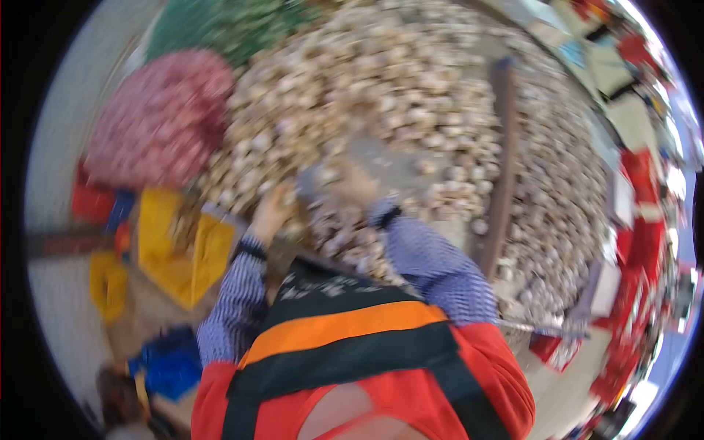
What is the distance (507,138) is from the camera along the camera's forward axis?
57.8 cm

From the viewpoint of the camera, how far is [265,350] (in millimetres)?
206

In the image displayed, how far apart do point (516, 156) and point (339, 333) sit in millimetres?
701

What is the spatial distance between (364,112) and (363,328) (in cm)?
51.2

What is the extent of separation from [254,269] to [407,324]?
1.027ft

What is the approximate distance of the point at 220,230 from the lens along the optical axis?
798 mm

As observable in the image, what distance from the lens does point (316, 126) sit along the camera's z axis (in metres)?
0.545

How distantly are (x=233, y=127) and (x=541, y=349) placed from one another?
2684 mm

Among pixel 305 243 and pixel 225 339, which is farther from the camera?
pixel 305 243

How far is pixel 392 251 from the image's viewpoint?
16.43 inches

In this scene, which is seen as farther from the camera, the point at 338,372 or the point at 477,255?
the point at 477,255

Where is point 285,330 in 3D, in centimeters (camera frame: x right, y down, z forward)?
(-9.6, 12.7, 22.5)

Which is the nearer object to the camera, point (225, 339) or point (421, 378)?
point (421, 378)

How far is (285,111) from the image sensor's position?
1.555 ft

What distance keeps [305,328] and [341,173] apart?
13.79 inches

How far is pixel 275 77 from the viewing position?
0.427m

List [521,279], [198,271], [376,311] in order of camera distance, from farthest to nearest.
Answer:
[198,271] > [521,279] > [376,311]

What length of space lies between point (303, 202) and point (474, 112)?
1.828 ft

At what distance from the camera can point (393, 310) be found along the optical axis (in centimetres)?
25.7

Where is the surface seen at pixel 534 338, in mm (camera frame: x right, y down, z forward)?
(1638, 1173, 1555)

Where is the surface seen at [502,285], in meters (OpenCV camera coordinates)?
(0.446, 0.220, 0.637)

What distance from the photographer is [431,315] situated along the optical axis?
247 mm

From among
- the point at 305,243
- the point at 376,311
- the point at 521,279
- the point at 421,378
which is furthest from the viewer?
the point at 521,279
